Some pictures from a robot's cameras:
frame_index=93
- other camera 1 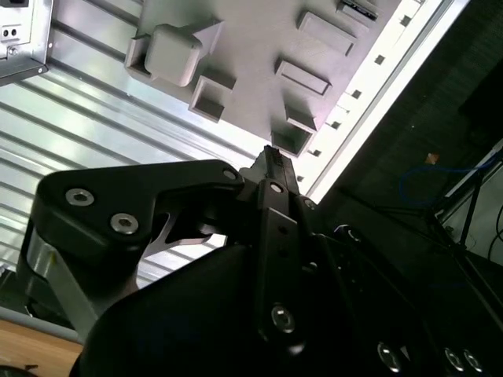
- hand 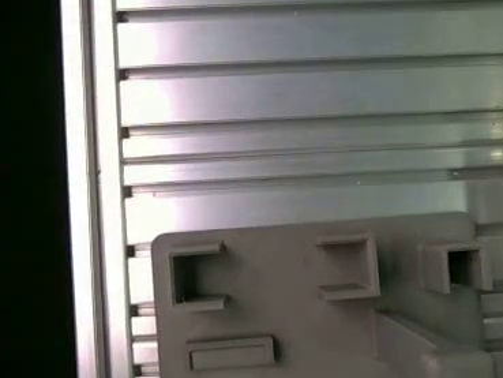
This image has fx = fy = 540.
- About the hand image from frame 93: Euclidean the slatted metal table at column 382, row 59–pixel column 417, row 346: 0.206m
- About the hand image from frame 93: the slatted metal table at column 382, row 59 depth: 0.371m
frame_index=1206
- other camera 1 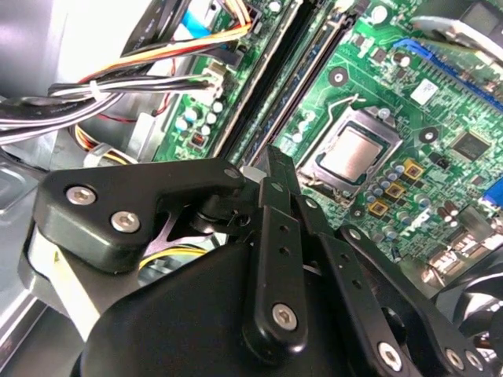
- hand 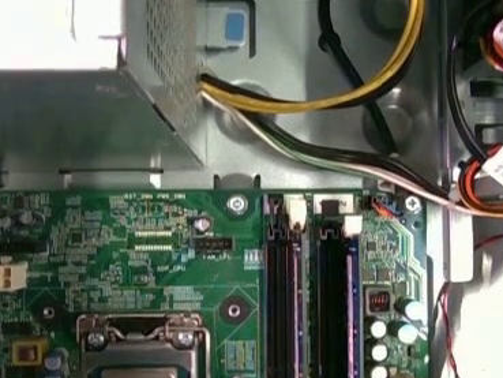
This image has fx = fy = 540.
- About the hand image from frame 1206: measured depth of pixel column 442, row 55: 0.236m
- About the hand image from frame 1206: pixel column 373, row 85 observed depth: 0.183m
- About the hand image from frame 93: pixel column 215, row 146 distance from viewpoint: 0.367m
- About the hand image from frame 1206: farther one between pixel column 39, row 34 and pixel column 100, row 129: pixel column 100, row 129
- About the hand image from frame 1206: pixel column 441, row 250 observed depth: 0.232m
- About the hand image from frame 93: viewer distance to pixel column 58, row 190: 1.174m
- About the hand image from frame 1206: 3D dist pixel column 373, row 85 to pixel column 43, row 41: 0.124m
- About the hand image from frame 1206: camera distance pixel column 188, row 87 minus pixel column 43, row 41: 0.093m
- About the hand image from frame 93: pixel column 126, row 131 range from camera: 0.371m
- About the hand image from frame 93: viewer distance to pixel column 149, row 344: 0.357m
